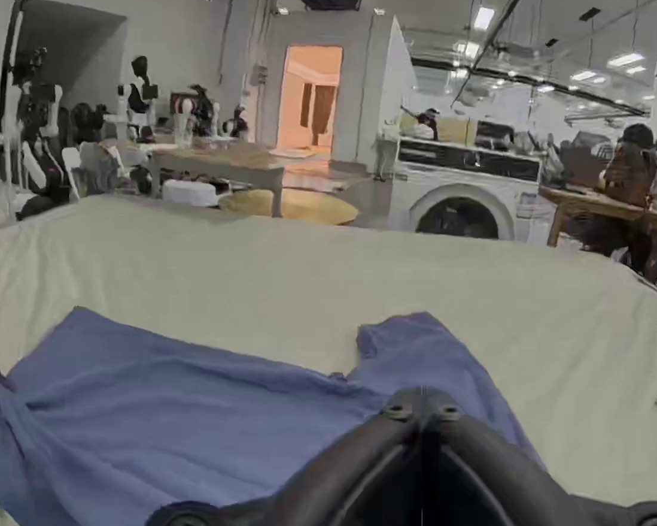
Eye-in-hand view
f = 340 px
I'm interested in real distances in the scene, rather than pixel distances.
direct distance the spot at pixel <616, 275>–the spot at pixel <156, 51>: 5.90 meters
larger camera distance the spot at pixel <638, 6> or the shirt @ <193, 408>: the spot at pixel <638, 6>
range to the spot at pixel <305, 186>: 4.46 meters
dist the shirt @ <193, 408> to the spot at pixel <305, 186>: 4.28 meters
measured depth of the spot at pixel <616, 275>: 0.72 meters
